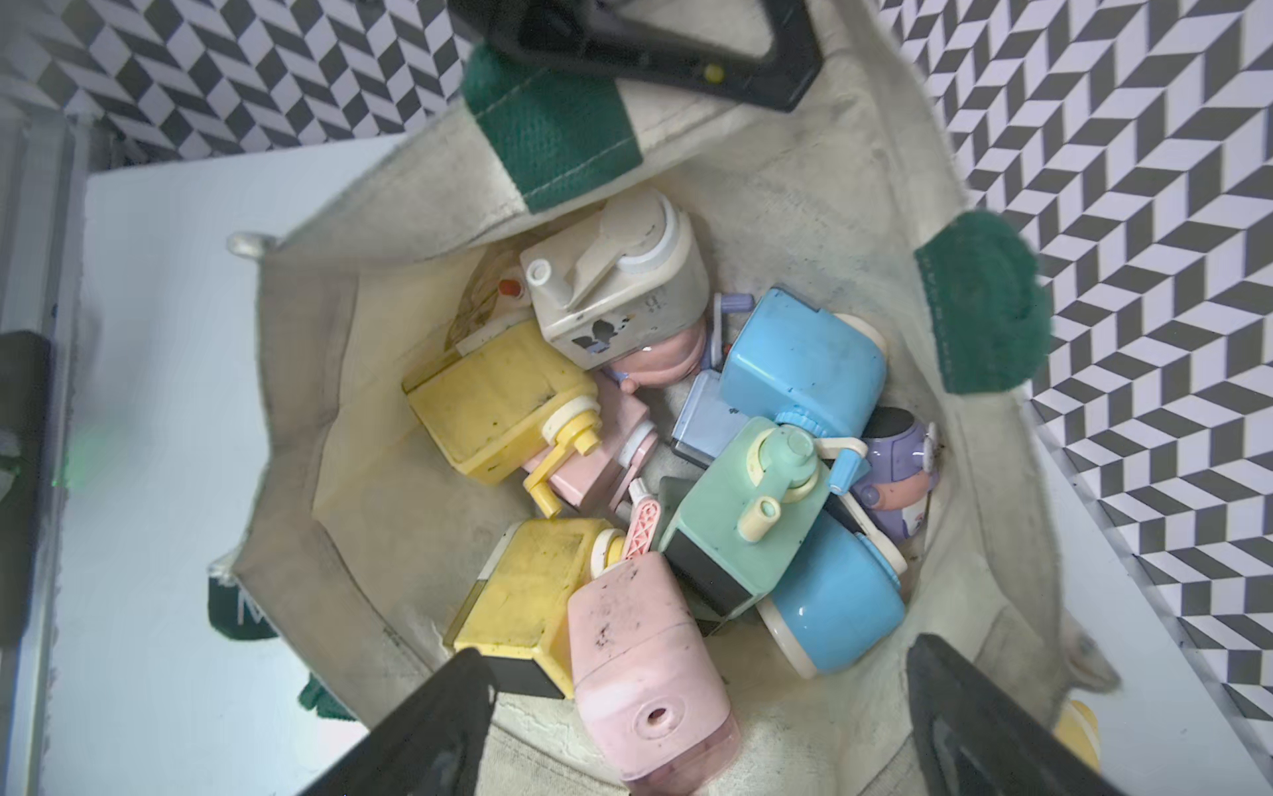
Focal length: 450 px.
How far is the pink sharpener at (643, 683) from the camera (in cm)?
18.1
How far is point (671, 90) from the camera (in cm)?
12.8
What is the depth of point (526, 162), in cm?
13.3
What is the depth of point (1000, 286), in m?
0.109
